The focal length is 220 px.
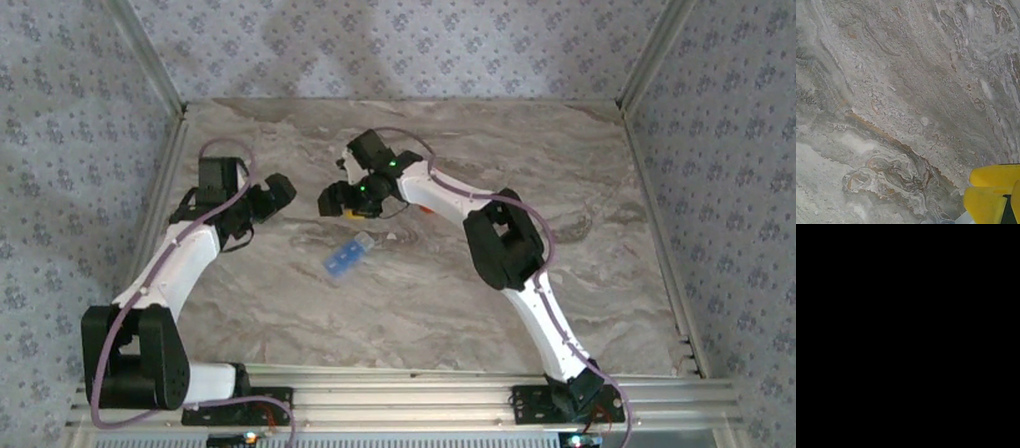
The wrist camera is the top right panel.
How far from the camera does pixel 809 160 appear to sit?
7.36 inches

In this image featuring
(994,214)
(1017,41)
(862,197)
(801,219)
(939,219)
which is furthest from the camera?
(1017,41)

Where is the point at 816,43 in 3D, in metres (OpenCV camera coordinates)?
(-0.084, -0.063, 0.196)

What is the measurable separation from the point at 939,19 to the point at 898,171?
0.626 feet

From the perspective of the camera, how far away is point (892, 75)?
0.769 ft

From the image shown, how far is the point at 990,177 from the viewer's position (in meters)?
0.239

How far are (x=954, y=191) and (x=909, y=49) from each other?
0.178 m

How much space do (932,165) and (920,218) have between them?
2.31 inches

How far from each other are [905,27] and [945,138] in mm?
138

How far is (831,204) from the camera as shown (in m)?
0.194

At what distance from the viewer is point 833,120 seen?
200 mm

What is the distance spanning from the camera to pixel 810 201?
185 mm

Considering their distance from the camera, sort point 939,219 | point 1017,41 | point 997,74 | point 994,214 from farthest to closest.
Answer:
point 1017,41, point 997,74, point 939,219, point 994,214

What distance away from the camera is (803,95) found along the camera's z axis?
18.8cm

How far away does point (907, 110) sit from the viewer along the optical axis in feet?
0.791

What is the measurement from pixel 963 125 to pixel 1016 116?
0.369 ft

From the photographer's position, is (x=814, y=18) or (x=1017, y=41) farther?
(x=1017, y=41)

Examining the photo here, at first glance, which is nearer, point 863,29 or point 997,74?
point 863,29

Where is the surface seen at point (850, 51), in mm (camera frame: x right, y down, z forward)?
(-57, -60, 212)

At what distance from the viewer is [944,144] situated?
0.264 meters

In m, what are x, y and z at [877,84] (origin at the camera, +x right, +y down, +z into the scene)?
(-0.031, -0.028, 0.225)

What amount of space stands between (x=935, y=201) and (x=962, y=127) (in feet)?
0.313

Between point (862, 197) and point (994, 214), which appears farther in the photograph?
point (862, 197)
